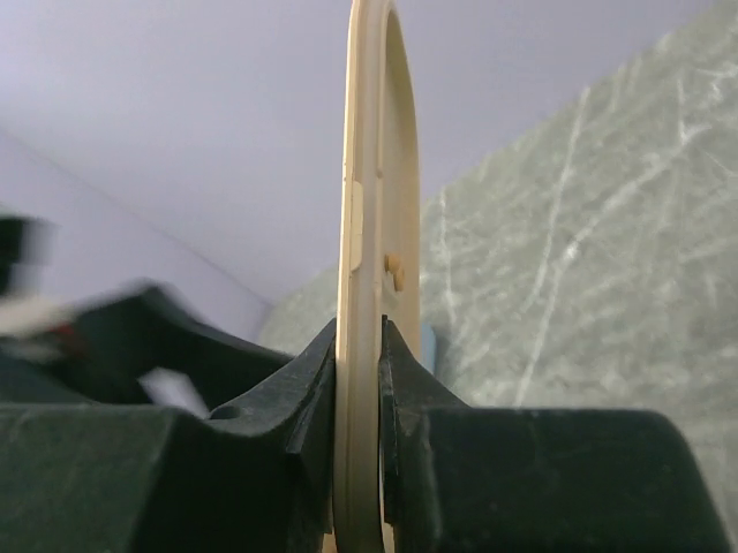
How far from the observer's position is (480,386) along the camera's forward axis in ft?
1.316

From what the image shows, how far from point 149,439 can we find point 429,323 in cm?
49.8

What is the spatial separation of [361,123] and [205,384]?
17.7cm

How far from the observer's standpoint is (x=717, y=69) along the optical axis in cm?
40.7

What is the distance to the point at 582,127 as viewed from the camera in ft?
1.695

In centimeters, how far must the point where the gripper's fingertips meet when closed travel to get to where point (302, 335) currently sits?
66.9

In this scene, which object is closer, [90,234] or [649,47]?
[649,47]

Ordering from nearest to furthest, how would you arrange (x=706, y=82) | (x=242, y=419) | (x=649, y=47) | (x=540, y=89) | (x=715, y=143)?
(x=242, y=419)
(x=715, y=143)
(x=706, y=82)
(x=649, y=47)
(x=540, y=89)

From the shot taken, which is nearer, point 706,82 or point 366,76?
point 366,76

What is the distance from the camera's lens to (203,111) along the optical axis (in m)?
0.722

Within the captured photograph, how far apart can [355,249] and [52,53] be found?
840 millimetres

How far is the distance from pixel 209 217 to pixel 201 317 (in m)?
0.220

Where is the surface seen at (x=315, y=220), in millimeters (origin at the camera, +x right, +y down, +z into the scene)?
(-117, -101, 851)

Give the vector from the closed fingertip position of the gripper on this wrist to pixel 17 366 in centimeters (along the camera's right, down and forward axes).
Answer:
(-12.4, 1.5, 1.2)

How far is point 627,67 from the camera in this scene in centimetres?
51.8

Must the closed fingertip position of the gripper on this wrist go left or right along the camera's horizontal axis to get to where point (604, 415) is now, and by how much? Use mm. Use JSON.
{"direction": "right", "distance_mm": 22}

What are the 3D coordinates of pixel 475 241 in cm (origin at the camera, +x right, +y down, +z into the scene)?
(11.8, -4.0, 55.0)

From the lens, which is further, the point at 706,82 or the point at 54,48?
the point at 54,48

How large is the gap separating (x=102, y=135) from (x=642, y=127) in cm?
84.7

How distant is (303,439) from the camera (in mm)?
69

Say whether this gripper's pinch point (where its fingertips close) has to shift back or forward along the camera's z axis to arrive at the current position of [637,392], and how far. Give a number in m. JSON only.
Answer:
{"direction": "forward", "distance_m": 0.143}

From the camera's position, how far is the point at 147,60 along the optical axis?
0.671 m

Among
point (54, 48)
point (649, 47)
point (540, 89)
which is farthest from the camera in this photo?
point (54, 48)

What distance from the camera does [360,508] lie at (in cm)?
9.4

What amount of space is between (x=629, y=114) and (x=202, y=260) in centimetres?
87.6

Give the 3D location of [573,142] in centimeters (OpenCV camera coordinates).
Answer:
(22.3, -15.1, 51.3)

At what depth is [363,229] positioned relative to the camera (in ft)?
0.374
